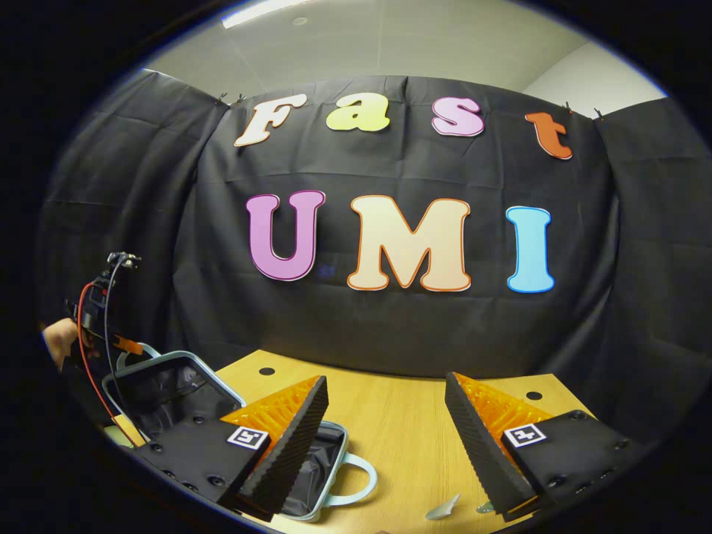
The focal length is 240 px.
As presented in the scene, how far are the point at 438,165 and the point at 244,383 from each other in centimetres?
101.7

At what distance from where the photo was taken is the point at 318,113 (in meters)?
0.778

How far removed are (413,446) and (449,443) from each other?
0.087m

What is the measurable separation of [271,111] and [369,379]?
4.305 feet

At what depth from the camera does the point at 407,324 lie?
0.697 m

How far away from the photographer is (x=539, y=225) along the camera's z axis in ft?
1.992

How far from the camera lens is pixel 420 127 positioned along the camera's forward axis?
70.7 centimetres

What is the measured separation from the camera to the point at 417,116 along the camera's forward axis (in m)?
0.710

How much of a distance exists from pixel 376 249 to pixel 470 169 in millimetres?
449

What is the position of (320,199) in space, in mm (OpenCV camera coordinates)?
(-118, -242, 720)

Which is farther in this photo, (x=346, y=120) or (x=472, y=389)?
(x=346, y=120)

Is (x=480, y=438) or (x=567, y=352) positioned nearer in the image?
(x=480, y=438)

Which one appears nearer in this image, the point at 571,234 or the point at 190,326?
the point at 571,234

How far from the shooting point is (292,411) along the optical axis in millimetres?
101

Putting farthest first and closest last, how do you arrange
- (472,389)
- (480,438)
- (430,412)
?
(430,412) > (472,389) > (480,438)

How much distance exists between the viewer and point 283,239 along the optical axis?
769 millimetres

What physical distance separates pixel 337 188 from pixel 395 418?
79.2 cm

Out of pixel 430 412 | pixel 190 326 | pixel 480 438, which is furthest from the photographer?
pixel 190 326

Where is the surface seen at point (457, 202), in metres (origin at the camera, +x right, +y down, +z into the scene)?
(0.313, -0.236, 0.676)

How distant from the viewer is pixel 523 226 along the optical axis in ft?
2.043

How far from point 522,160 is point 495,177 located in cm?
16.2

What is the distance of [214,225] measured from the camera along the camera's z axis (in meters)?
0.841

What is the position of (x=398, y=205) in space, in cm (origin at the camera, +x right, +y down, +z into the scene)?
(12.8, -21.6, 70.7)
